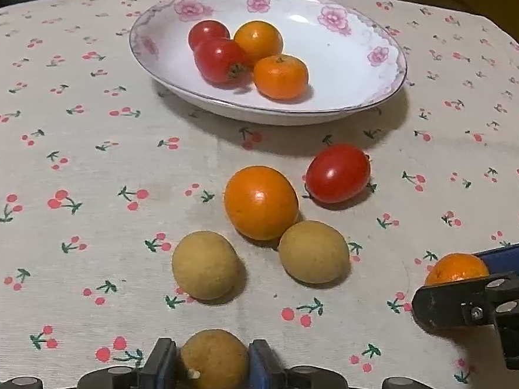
farther from lens, the red tomato at (338, 173) or the flowered plate	flowered plate
the orange at (260, 200) distance from the flowered plate at (355, 62) (m)	0.174
estimated width of the orange at (260, 200) (m)	0.035
range to the cherry-print cloth (m)	0.213
camera range to the orange at (260, 200) (m)	0.192
